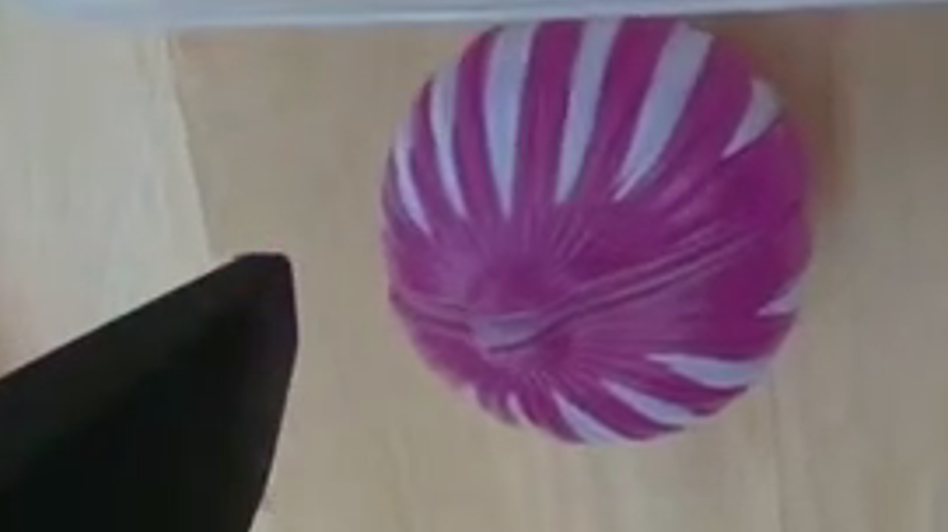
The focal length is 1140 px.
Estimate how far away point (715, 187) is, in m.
0.122
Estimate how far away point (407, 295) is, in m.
0.136
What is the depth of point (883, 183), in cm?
15.1
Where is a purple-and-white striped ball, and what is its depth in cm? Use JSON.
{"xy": [596, 180], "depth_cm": 12.1}
